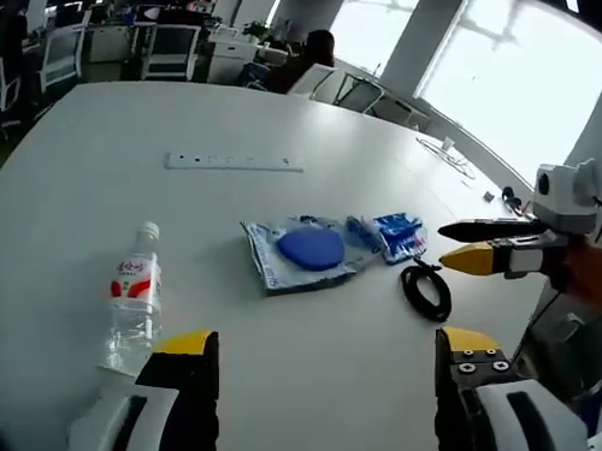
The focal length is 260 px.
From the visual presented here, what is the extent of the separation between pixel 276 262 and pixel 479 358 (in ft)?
0.95

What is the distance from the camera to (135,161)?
0.40 metres

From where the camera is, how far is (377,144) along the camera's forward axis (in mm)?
907

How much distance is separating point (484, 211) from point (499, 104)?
66.08 inches

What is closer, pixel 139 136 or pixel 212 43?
pixel 139 136

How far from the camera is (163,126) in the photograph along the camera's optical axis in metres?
0.51

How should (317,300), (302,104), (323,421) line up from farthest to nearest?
(302,104) > (317,300) > (323,421)

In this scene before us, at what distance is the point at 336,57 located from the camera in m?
3.37

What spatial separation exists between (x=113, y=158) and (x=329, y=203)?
448 millimetres

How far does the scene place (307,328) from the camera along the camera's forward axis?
0.29 m

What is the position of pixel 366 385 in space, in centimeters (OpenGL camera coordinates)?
(7.2, -18.9, -24.8)

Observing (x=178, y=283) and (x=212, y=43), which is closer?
(x=178, y=283)

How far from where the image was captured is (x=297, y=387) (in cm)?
22.8

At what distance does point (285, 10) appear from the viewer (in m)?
4.29

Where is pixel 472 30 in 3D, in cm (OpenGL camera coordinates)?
(173.5, 207.5, -158.9)

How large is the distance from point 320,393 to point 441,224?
0.55 meters

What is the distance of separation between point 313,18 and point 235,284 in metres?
5.34

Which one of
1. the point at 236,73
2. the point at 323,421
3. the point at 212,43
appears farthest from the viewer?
the point at 236,73

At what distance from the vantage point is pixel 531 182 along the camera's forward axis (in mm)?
1473

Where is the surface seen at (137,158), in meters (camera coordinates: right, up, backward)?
(-0.320, 0.127, -0.406)

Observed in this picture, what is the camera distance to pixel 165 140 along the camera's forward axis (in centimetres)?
47.7

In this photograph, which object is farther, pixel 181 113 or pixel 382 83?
pixel 382 83

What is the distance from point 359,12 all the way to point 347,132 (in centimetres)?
367.3
